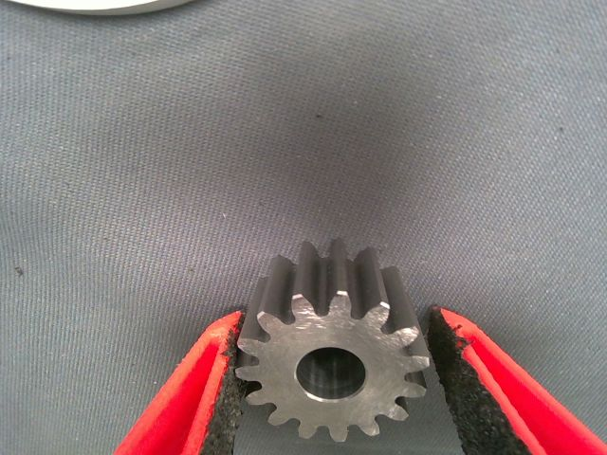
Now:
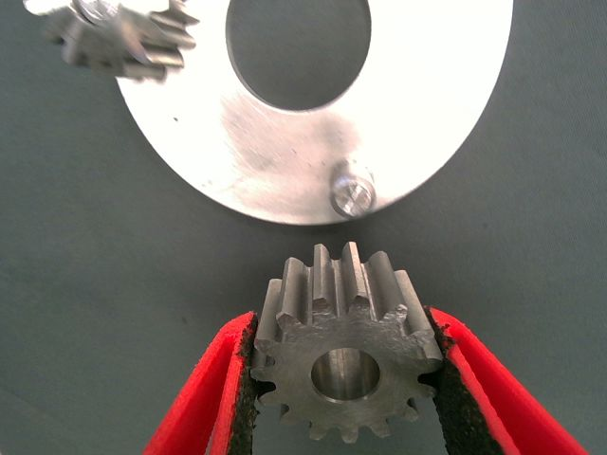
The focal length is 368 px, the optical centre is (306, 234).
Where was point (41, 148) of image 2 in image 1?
out of view
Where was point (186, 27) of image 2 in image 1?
out of view
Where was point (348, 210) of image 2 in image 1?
moved
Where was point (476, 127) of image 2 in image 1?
out of view
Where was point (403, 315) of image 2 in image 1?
on the gripper
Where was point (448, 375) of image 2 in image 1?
on the gripper
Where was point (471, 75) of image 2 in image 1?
out of view
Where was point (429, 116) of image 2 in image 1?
out of view
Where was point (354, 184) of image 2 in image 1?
moved
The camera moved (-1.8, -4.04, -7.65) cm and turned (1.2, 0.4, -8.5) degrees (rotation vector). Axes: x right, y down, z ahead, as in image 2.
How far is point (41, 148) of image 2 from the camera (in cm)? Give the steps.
In image 1: out of view, so can't triangulate
Estimated depth ≈ 15.2 cm
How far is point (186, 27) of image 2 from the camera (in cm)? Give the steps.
In image 1: out of view, so can't triangulate
Estimated depth ≈ 12.3 cm
